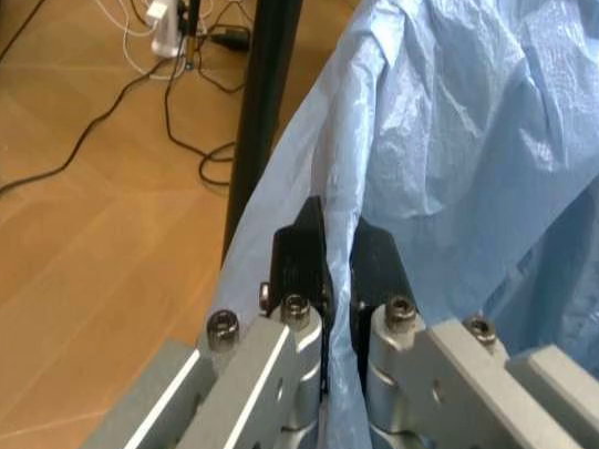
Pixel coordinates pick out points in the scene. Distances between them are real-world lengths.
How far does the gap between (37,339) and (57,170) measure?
338 mm

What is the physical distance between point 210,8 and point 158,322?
0.981 metres

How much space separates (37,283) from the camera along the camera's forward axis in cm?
73.2

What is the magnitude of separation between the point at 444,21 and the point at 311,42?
1.371 meters

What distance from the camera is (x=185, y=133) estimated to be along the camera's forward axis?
3.345 feet

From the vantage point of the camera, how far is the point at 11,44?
1041 millimetres

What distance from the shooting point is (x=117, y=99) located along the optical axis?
1.029 m

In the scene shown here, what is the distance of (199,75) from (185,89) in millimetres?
72

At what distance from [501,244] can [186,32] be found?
1189 millimetres

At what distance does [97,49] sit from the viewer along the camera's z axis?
1.111 m

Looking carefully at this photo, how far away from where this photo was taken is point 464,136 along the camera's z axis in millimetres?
130

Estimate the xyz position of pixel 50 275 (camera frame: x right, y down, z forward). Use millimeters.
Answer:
(-522, 80, 746)

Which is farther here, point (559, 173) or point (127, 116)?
point (127, 116)

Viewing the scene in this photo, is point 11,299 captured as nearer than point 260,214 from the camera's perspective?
No

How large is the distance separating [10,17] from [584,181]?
1.472 m

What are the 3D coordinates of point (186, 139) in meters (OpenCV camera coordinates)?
(-0.318, -0.180, 1.011)

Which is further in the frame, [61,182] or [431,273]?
[61,182]

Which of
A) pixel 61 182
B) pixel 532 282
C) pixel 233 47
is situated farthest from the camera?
pixel 233 47

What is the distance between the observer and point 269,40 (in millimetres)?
369

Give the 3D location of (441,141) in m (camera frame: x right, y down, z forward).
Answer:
(0.052, -0.023, 0.130)

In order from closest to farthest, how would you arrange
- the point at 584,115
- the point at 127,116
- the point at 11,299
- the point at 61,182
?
the point at 584,115 < the point at 11,299 < the point at 61,182 < the point at 127,116

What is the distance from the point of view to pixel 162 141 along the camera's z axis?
98.8 cm

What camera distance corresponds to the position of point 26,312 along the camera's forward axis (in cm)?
70.1
